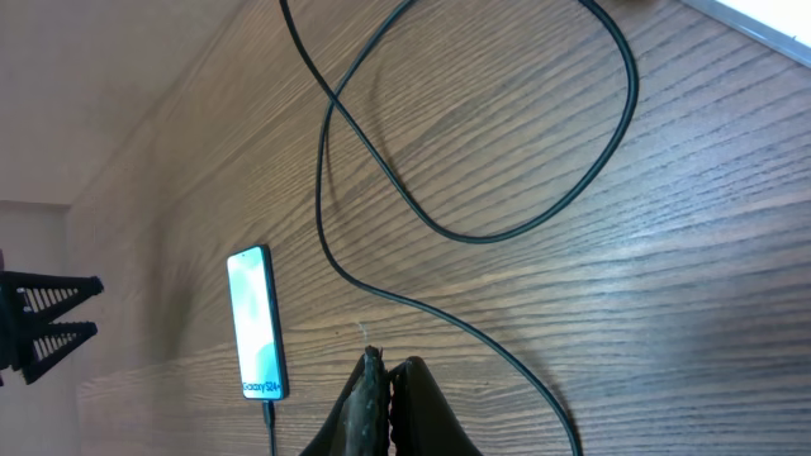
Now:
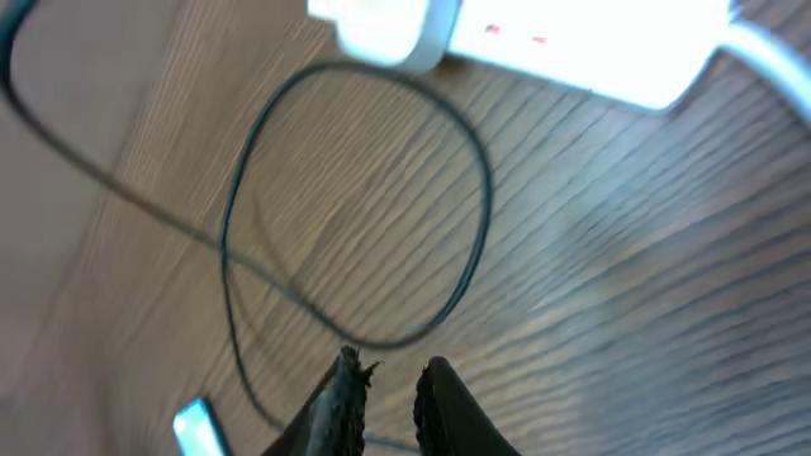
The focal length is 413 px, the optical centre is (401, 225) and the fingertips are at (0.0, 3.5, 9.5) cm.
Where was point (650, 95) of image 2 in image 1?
out of view
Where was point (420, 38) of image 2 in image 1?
out of view
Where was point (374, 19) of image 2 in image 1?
out of view
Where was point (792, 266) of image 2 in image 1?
out of view
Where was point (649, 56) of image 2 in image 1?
out of view
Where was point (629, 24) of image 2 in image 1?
out of view
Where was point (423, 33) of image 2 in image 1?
out of view
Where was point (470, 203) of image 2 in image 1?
[603, 127]
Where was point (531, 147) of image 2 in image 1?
[689, 89]
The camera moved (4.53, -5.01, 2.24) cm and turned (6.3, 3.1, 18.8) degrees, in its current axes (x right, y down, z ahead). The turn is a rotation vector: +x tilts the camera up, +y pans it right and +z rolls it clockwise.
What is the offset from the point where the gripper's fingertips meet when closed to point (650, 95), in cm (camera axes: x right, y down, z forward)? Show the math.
Same point in image 1: out of view, so can't triangulate
Estimated depth ≈ 15.4 cm
Right of the camera = (x - centre x) × depth / focal length = (650 - 401) × 15.4 / 413 = 9.3 cm
Down from the camera = (y - centre y) × depth / focal length = (95 - 225) × 15.4 / 413 = -4.8 cm
From the fingertips = (right, down, depth) - fingertips = (9.3, -4.8, 15.4) - (0.0, 3.5, 9.5) = (9.3, -8.3, 5.9) cm
Between the fingers? no
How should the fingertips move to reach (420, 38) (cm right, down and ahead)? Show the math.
Same point in image 1: out of view, so can't triangulate
Estimated depth ≈ 17.7 cm
Right of the camera = (x - centre x) × depth / focal length = (420 - 401) × 17.7 / 413 = 0.8 cm
Down from the camera = (y - centre y) × depth / focal length = (38 - 225) × 17.7 / 413 = -8.0 cm
From the fingertips = (right, down, depth) - fingertips = (0.8, -8.0, 17.7) - (0.0, 3.5, 9.5) = (0.8, -11.5, 8.2) cm
Between the fingers? no
